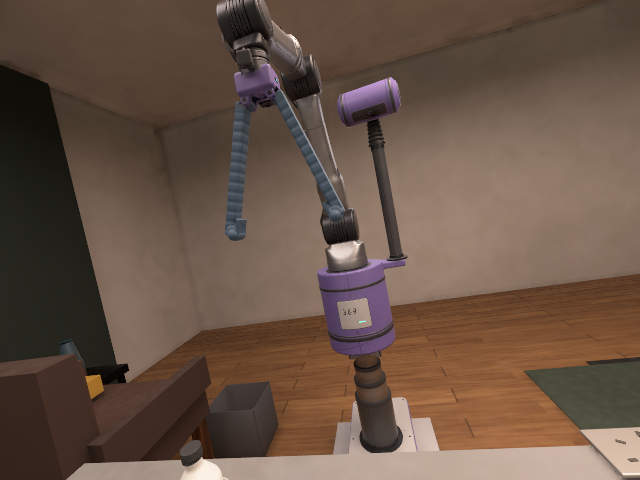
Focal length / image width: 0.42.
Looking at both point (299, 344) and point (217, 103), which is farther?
point (217, 103)

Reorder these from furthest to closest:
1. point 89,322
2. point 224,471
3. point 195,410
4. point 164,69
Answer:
point 164,69
point 89,322
point 195,410
point 224,471

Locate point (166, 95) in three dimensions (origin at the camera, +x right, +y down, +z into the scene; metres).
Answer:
(-1.748, -1.646, 3.251)

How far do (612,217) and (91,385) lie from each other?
4.901 meters

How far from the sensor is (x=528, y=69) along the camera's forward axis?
322.3 centimetres

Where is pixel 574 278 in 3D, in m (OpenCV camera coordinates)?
(2.982, 0.451, 3.344)

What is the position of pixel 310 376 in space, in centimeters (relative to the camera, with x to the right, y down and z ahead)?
(-8.0, 114.8, 240.0)

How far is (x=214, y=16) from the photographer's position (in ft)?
7.370

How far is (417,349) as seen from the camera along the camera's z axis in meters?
2.504

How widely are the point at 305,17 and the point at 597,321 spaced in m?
3.568

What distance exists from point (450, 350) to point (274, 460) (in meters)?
2.163

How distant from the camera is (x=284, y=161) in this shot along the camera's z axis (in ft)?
12.476

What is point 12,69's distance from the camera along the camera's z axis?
2.324 meters

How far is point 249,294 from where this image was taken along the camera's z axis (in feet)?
13.364

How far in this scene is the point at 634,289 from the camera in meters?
2.858

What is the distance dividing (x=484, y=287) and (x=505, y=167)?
4.779 ft

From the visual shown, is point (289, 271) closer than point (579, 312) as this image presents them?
No

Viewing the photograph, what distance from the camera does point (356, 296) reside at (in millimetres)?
1122

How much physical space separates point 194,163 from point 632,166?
208.33 inches

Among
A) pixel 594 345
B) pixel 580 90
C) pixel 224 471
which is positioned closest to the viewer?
pixel 224 471

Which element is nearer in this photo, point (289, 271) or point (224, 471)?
point (224, 471)

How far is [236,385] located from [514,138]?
3811 millimetres

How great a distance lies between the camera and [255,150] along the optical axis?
3.857 m
